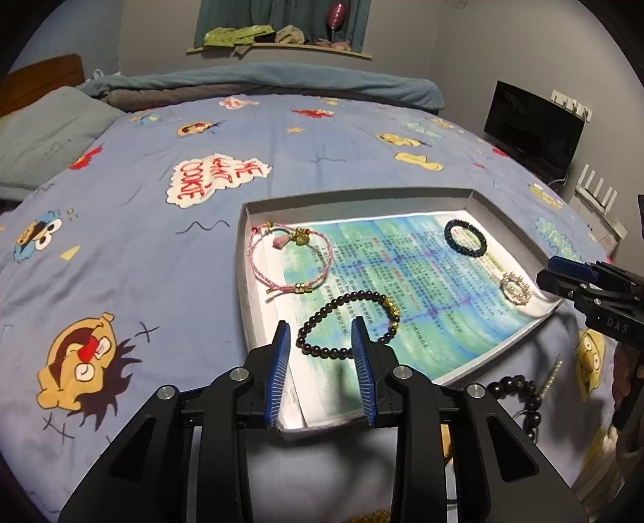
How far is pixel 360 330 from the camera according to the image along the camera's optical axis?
106mm

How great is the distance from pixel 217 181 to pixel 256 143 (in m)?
0.17

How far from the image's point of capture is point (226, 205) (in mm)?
257

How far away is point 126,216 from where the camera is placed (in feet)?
0.75

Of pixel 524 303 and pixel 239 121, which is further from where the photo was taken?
pixel 239 121

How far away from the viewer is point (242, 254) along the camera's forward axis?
0.582 ft

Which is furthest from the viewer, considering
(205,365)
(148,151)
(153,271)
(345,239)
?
(148,151)

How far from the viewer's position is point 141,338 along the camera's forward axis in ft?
0.46

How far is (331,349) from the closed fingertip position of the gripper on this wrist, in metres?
0.03

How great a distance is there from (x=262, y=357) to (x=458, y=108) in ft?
7.70

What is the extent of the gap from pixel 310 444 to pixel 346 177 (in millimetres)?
318

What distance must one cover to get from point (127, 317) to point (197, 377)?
8.3 centimetres

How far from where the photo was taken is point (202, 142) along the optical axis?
40.8cm

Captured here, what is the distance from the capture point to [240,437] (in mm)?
54

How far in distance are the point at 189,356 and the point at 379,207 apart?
22.8 centimetres

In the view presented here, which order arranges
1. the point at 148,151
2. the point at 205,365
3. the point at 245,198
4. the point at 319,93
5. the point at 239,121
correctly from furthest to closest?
the point at 319,93 > the point at 239,121 > the point at 148,151 > the point at 245,198 > the point at 205,365

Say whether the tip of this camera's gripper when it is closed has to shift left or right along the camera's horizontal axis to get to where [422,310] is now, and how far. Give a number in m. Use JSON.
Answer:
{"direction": "right", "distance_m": 0.078}

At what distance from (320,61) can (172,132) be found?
1928mm

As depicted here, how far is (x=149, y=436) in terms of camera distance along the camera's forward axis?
0.05 meters

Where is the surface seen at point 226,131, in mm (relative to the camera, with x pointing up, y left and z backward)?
(297, 212, -461)

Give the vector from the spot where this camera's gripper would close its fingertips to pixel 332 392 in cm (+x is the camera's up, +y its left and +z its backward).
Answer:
(-3.9, -0.6, 0.0)

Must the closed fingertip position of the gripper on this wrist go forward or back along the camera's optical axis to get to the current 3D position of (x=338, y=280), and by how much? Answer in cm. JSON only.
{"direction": "forward", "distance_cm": 6.7}

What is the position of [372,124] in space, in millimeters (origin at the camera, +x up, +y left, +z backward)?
(399, -144, -608)

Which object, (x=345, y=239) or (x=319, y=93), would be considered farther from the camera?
(x=319, y=93)

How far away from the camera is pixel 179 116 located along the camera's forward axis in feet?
1.84

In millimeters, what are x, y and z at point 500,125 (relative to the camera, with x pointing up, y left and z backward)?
(962, -1223, -1162)

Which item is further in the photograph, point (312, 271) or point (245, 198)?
point (245, 198)
